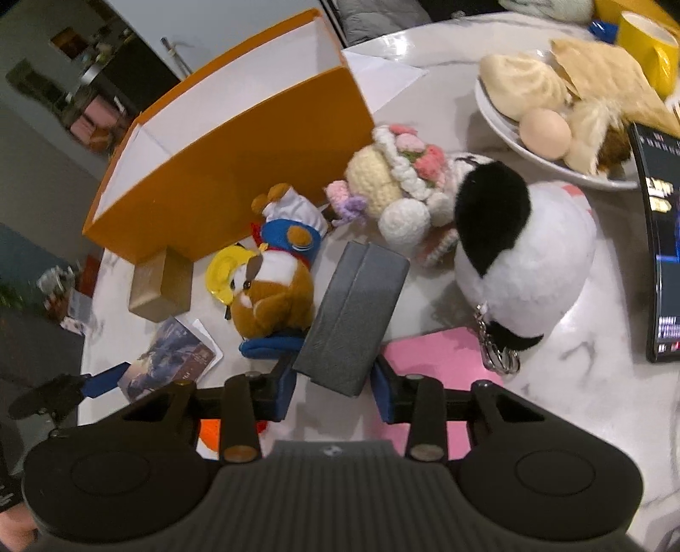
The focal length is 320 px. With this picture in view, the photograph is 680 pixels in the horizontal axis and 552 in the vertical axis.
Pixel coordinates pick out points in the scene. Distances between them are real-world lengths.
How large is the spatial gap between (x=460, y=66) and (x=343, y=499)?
41.9cm

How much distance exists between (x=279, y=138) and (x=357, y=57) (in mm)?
298

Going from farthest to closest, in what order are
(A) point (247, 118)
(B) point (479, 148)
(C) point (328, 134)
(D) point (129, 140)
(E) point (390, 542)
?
(D) point (129, 140), (B) point (479, 148), (C) point (328, 134), (A) point (247, 118), (E) point (390, 542)

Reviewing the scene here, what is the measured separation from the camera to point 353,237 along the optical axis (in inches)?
10.14

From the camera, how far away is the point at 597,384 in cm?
14.3

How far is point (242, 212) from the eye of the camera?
0.884 ft

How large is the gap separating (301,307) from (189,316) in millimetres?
160

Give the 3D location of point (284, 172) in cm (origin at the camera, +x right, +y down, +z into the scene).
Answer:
(-4.0, -8.8, 23.5)

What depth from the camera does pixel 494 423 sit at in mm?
64

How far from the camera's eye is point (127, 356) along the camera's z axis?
0.323 m

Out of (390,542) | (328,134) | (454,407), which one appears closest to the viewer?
(390,542)

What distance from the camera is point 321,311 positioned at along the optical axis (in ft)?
0.429

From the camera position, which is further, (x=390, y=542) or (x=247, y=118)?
(x=247, y=118)

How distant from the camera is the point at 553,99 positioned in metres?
0.178

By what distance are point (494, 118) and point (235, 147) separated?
20.4cm

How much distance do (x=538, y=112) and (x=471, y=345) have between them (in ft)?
0.579

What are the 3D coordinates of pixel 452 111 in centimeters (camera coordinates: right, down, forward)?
(11.9, -17.7, 27.2)

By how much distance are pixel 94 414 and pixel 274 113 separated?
42.9cm

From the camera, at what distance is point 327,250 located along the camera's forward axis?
0.263 metres

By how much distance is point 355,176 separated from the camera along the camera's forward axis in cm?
19.3

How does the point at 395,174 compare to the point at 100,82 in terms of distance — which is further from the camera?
the point at 100,82

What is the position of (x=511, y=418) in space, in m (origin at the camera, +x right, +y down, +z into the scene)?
(0.048, 0.036, 0.072)

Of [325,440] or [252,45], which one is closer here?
[325,440]
